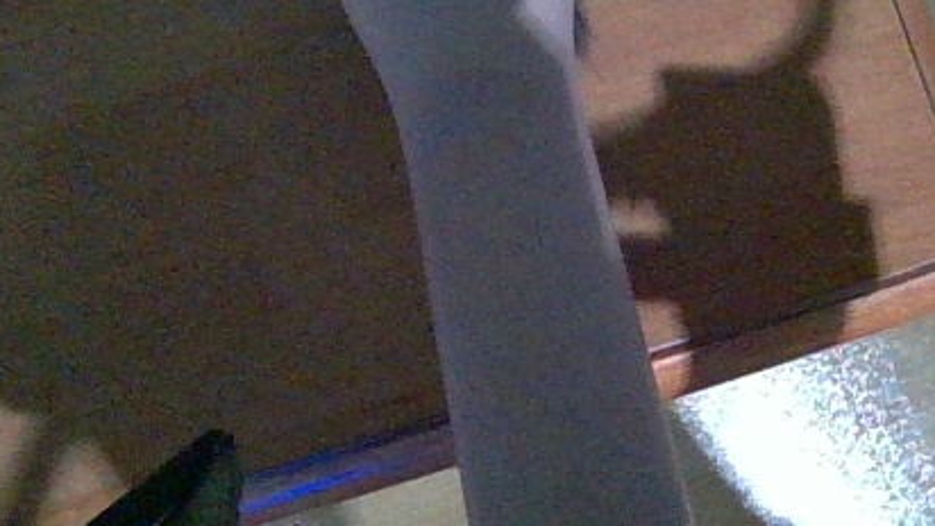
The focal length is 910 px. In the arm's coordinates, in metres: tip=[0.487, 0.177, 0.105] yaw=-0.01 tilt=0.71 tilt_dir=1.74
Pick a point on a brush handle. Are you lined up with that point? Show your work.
Brush handle: pixel (529, 345)
Spot straight below the gripper: (597, 467)
Gap right in the picture ≈ -0.007 m
Gap up in the picture ≈ 0.013 m
Picture right, in the arm's axes = (cos(yaw), sin(yaw)) = (cos(-0.01), sin(-0.01)) = (1.000, -0.010)
Picture up, in the arm's axes = (-sin(yaw), cos(yaw)) = (0.010, 1.000)
Move = gap right × picture right + gap up × picture up = -0.007 × (1.000, -0.010) + 0.013 × (0.010, 1.000) = (-0.007, 0.013) m
Goal = tip + move = (0.487, 0.177) + (-0.007, 0.013) = (0.480, 0.190) m
Length of the move = √((-0.007)² + 0.013²) = 0.015 m
Lined up (within 0.02 m)? 0.015 < 0.02, so yes
